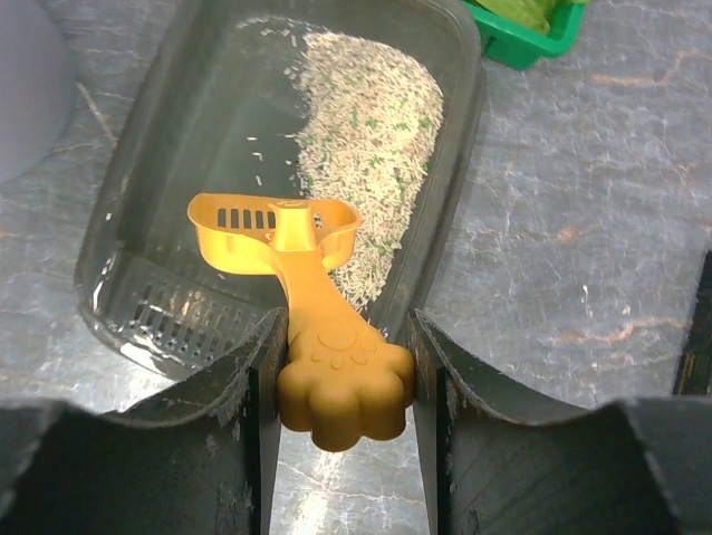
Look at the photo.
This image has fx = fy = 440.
Would you say the spot at 332,330 or the spot at 240,156 is farther from the camera? Tell me briefly.

The spot at 240,156, I'd say.

i need the depth for the green crate at 523,41
Roughly is fine. Tell me briefly.

Depth: 38 centimetres.

How far is the green crate at 523,41 to the spot at 648,116? Roughly is fine. Tell me briefly.

I'd say 18 centimetres.

What is the distance between the camera and the spot at 115,21? Roughly is fine. Tell me briefly.

I'd estimate 41 centimetres.

Depth of the spot at 390,77 from the viewer? Roughly is fine. Tell me briefly.

Looks like 41 centimetres.

Tell me the distance between the spot at 509,250 and the spot at 240,156. Roughly is fine. Tell me briefly.

They're about 27 centimetres apart.

How far is the spot at 648,116 from me, looking through this camera? Roughly is fine. Tell me briefly.

About 45 centimetres.

